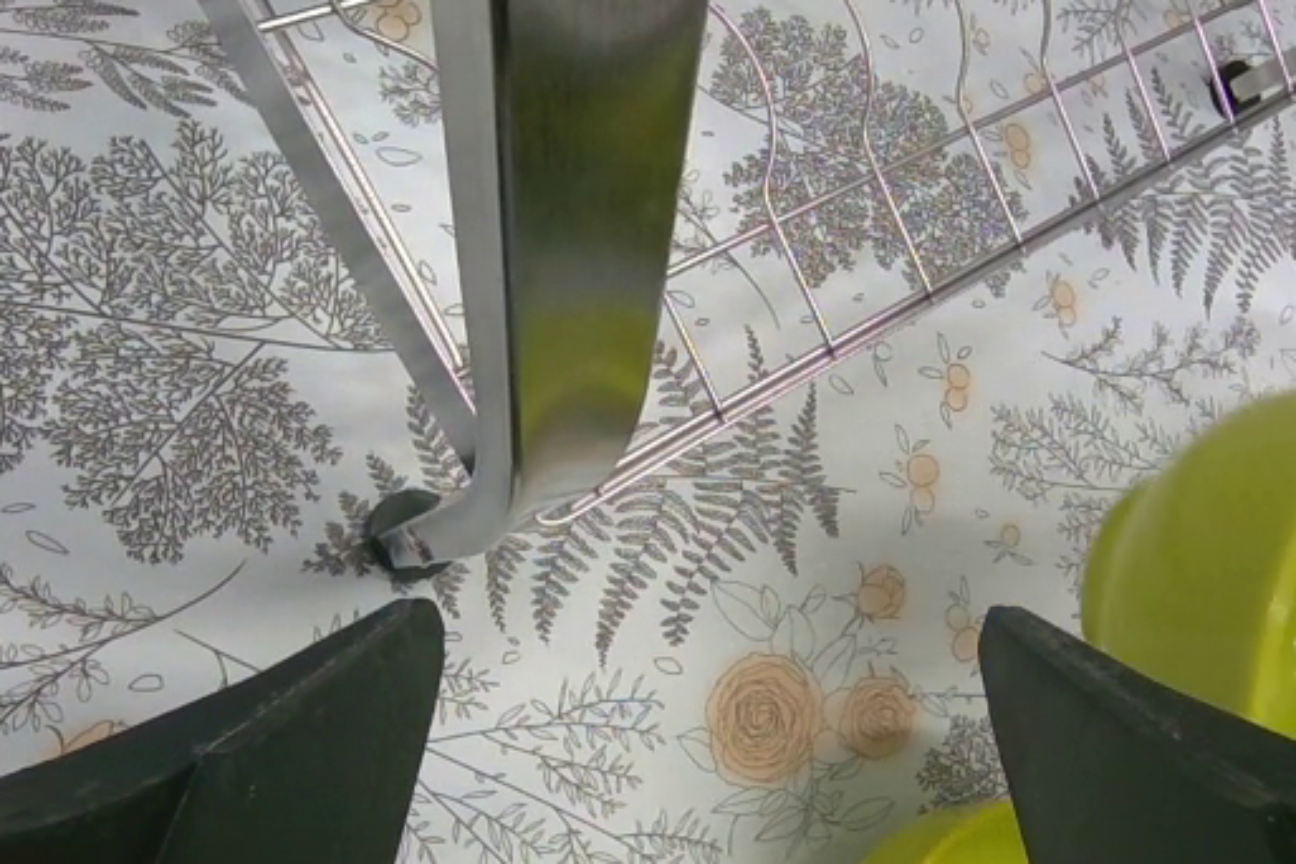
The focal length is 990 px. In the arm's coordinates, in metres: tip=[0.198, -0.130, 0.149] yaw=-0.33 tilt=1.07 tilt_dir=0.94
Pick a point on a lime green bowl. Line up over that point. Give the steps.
Lime green bowl: pixel (1274, 577)
Going straight down, the gripper lands at: (483, 625)
Offset right in the picture ~ 0.097 m
Offset up in the picture ~ 0.009 m
Picture right, in the arm's axes = (cos(yaw), sin(yaw)) = (cos(-0.33), sin(-0.33)) = (0.946, -0.324)
Picture up, in the arm's axes = (-sin(yaw), cos(yaw)) = (0.324, 0.946)
Move = offset right * picture right + offset up * picture up = 0.097 * (0.946, -0.324) + 0.009 * (0.324, 0.946) = (0.095, -0.023) m
Target = tip + move = (0.198, -0.130) + (0.095, -0.023) = (0.293, -0.153) m
Distance to move = sqrt(0.095**2 + (-0.023)**2) = 0.098 m
Lined up already (within 0.02 m)? 0.098 >= 0.02, so no
